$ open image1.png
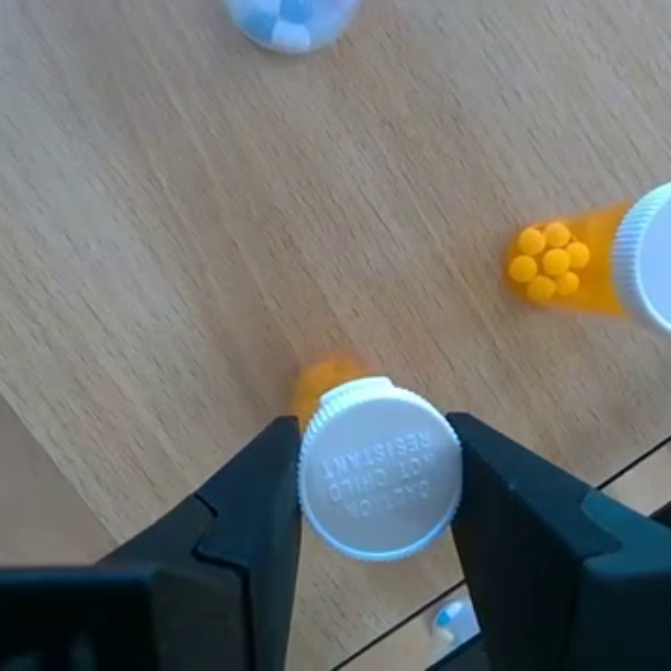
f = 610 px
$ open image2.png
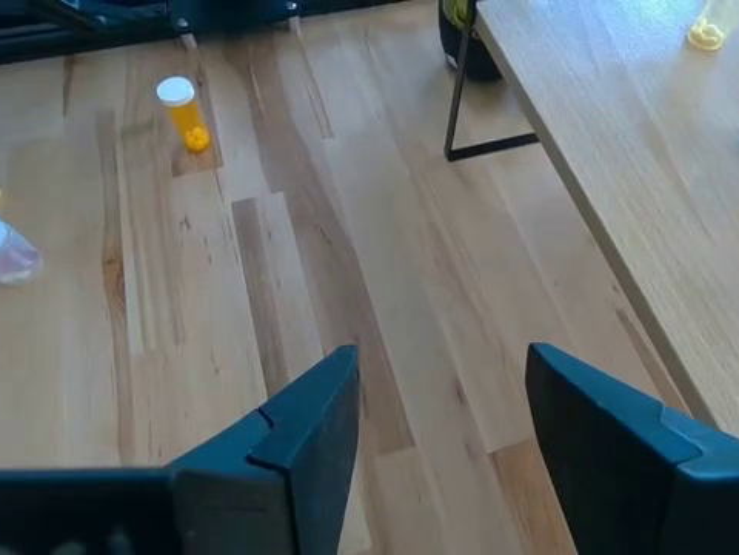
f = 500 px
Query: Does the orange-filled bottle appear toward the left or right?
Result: Left
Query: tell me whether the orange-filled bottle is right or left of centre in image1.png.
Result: Right
